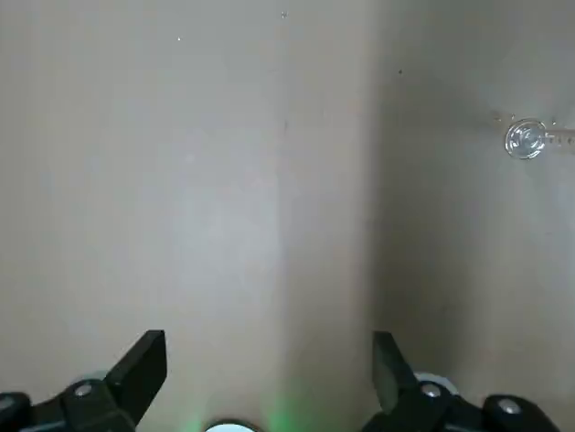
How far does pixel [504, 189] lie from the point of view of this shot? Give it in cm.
55.5

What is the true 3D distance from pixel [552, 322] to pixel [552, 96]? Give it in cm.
37.8

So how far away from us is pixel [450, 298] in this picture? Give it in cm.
60.5

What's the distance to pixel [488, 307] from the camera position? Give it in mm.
604

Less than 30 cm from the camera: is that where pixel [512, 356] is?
No

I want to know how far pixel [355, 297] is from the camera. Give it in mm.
615

